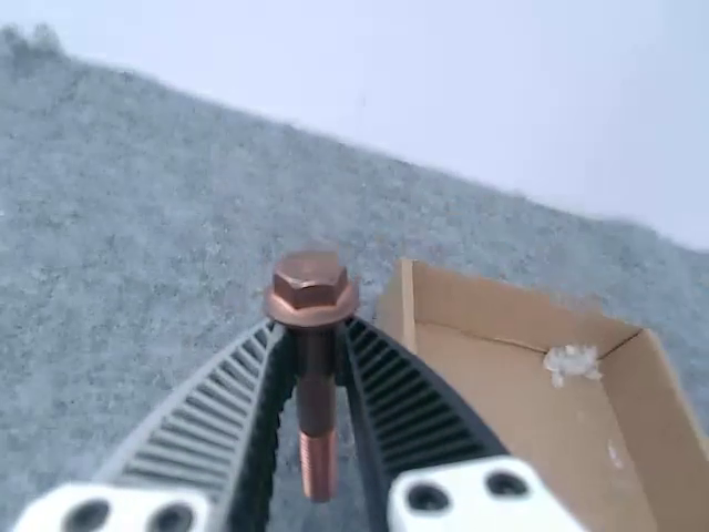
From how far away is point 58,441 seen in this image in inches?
7.30

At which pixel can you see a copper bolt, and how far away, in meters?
(312, 289), 0.102 meters

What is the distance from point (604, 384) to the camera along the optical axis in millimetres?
296

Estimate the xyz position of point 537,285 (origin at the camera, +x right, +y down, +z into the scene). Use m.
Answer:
(0.129, 0.013, 0.348)

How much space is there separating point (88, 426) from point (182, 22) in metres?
0.256

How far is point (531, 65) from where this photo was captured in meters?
0.345

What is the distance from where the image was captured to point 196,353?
0.228 m

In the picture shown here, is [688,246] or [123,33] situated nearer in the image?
[123,33]

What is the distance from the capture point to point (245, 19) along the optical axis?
324 millimetres

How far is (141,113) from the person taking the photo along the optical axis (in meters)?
0.325

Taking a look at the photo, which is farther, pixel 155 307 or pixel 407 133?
pixel 407 133

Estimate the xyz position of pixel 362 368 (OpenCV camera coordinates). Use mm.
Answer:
(2, 21, 104)

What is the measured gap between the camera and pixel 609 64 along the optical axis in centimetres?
34.5

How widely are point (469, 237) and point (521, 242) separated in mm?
47

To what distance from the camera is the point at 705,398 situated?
32.6 cm

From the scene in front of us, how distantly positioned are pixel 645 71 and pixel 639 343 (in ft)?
0.639

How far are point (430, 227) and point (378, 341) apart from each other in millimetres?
249

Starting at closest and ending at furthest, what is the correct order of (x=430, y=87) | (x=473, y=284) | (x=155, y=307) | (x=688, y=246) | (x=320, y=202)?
(x=155, y=307), (x=473, y=284), (x=320, y=202), (x=430, y=87), (x=688, y=246)
